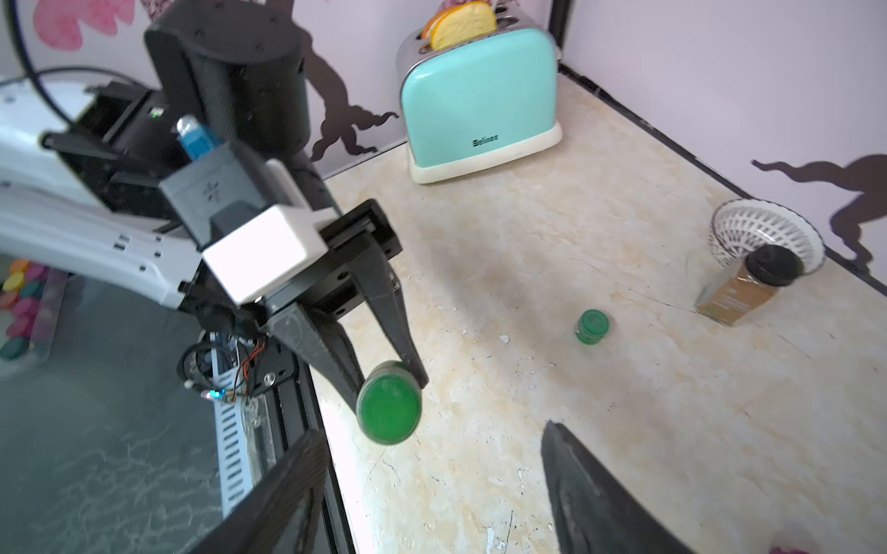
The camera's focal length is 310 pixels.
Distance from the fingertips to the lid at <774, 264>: forty-three centimetres.
